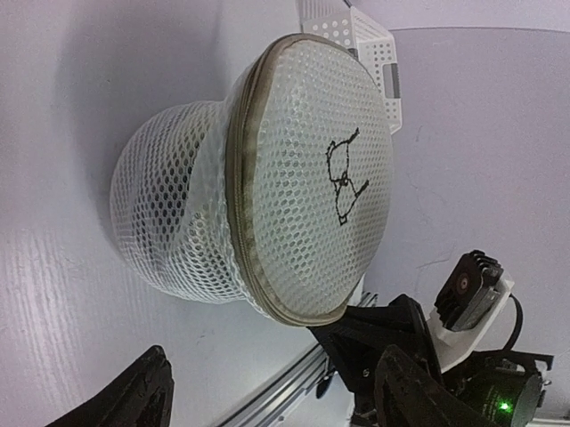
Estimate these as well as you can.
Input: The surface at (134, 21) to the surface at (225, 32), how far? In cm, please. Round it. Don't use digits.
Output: eleven centimetres
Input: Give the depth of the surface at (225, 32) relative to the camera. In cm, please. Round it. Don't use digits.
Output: twenty-seven centimetres
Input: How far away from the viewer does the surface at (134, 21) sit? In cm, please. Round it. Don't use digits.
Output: nineteen centimetres
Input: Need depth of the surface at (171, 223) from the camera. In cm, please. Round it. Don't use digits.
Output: fifteen centimetres
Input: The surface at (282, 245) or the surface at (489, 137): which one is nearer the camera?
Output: the surface at (282, 245)
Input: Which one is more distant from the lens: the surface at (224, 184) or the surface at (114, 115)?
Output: the surface at (114, 115)
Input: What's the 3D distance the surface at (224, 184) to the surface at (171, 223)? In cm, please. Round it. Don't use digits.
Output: five centimetres
